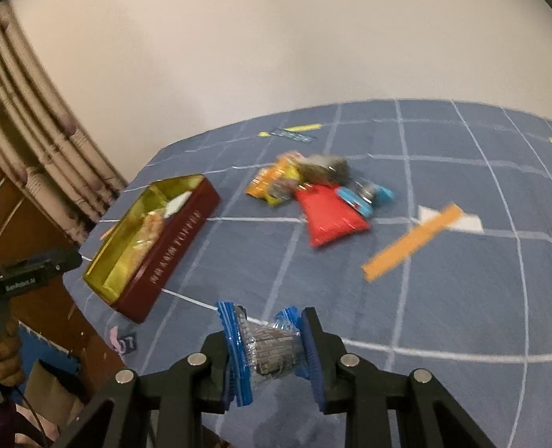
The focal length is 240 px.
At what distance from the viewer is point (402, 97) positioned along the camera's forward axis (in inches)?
16.52

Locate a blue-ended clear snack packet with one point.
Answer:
(265, 345)

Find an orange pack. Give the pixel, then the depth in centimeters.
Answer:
(273,179), 30.8 centimeters

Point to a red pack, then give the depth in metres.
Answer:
(328, 216), 0.251 metres

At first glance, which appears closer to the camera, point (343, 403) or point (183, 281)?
point (343, 403)

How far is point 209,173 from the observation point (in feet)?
1.541

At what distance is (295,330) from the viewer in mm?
106

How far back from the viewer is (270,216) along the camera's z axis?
1.012 feet

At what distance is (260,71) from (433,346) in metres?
0.602

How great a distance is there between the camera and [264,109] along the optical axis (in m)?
0.583

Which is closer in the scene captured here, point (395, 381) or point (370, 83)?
point (395, 381)

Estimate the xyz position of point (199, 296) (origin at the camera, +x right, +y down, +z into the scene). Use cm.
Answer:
(-8.7, 8.2, 26.0)

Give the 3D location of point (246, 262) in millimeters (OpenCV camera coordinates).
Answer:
(-33, 42, 270)

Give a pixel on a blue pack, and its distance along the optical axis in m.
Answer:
[364, 199], 0.238 m

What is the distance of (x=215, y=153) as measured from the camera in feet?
1.761

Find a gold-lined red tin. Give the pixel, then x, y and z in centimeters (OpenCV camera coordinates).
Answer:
[174, 248], at (-13.7, 3.1, 30.8)

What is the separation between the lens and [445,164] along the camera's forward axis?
10.20 inches

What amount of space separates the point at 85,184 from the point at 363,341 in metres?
1.316

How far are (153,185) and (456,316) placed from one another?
51.2cm

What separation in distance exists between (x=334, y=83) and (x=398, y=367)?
528mm

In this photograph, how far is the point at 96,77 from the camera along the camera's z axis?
2.016 ft

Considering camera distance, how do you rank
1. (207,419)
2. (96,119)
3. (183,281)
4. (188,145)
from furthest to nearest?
(96,119) → (188,145) → (183,281) → (207,419)
